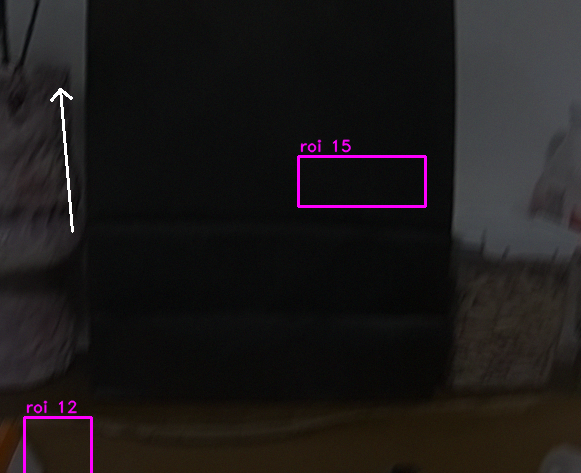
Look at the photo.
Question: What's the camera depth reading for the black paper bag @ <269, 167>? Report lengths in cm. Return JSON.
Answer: {"answer_cm": 43.1}

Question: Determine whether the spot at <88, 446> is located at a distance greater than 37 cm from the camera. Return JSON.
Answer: {"answer": false}

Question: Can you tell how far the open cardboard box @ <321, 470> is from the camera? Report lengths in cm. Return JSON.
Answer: {"answer_cm": 29.1}

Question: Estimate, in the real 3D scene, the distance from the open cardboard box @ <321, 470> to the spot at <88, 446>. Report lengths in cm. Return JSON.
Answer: {"answer_cm": 11.0}

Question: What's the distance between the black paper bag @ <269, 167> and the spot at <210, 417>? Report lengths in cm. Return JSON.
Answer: {"answer_cm": 17.4}

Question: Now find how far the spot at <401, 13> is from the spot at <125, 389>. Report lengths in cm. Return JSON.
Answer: {"answer_cm": 32.5}

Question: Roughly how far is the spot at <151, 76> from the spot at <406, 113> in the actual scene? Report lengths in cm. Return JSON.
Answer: {"answer_cm": 17.0}

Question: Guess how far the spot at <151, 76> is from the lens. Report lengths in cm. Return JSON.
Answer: {"answer_cm": 41.6}

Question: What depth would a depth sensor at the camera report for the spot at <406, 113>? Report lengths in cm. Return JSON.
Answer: {"answer_cm": 42.7}

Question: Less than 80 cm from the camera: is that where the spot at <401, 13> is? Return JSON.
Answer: {"answer": true}

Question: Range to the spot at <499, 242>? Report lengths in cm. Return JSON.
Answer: {"answer_cm": 44.4}

